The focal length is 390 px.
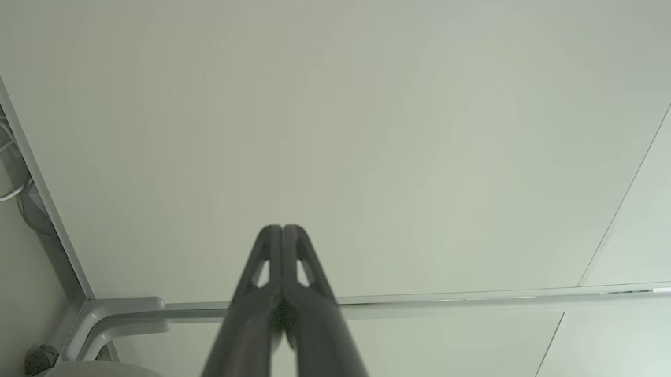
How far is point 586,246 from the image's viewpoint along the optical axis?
0.92m

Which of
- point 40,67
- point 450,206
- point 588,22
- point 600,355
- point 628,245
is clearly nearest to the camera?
point 40,67

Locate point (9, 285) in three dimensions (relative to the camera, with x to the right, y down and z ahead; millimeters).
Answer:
(-632, 187, 660)

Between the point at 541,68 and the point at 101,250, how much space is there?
91.9 centimetres

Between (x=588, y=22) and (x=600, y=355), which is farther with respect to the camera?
(x=600, y=355)

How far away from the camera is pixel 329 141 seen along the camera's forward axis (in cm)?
71.4

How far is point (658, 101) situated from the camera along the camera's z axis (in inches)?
29.51

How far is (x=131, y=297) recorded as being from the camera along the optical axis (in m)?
0.85

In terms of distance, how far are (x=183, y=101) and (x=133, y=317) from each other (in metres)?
0.58

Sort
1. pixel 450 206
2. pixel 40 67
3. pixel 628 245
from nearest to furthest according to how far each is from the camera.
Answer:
pixel 40 67 < pixel 450 206 < pixel 628 245

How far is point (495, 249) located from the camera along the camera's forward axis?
89.4 cm

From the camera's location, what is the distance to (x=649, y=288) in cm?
100.4

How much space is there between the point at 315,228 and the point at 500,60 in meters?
0.45

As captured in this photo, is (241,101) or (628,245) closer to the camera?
(241,101)

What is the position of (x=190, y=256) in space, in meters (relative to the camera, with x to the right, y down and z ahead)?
(-0.317, 0.150, 0.810)

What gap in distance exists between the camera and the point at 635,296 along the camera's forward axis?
3.236 feet

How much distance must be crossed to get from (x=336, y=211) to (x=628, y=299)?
0.77m

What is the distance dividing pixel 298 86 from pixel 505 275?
25.97 inches

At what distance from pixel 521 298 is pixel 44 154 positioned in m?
1.09

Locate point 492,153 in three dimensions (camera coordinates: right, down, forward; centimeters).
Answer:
(29.4, -6.6, 76.6)

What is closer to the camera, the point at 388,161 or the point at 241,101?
the point at 241,101

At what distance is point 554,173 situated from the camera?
0.81 metres

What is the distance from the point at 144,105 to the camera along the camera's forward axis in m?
0.64
